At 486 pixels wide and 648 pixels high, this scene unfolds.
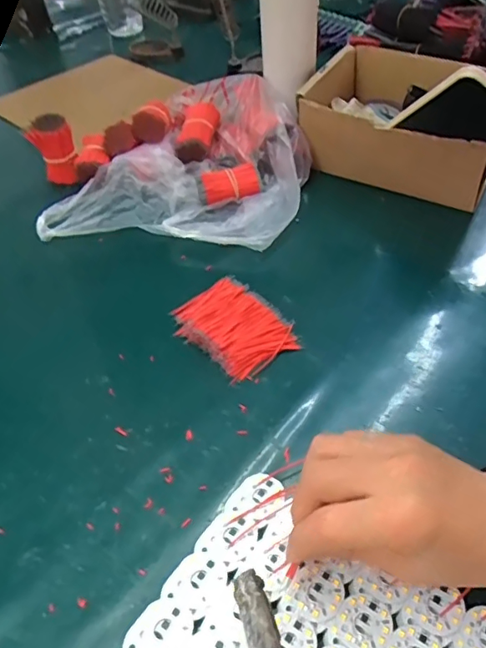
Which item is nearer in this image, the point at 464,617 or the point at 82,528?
the point at 464,617

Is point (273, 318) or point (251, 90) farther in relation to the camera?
point (251, 90)

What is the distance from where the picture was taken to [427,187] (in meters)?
0.539

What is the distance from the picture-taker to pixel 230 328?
1.398 feet

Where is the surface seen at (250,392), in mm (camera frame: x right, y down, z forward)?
(7, 54, 398)

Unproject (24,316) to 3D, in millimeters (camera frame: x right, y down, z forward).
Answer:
(-188, -6, 471)

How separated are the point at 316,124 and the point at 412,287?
0.214 meters

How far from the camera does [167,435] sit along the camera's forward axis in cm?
37.8

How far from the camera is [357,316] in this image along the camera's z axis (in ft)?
1.489

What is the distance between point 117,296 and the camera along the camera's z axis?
48.3 cm

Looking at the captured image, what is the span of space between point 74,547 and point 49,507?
36mm

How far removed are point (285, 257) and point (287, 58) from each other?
25.2 cm

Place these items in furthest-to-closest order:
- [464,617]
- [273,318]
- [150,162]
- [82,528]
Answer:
[150,162], [273,318], [82,528], [464,617]

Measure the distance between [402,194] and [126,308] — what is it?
325 mm

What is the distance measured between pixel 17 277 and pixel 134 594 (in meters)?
0.321

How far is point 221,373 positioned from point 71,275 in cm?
18.9

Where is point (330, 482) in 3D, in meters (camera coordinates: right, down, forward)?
(0.046, 0.083, 0.257)

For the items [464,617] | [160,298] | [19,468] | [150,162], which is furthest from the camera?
[150,162]

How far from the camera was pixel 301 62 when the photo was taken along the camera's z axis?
1.951ft

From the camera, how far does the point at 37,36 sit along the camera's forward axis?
90.8 centimetres

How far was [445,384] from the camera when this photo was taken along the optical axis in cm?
38.4

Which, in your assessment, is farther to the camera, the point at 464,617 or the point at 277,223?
the point at 277,223

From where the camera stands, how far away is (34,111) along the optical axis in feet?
2.538
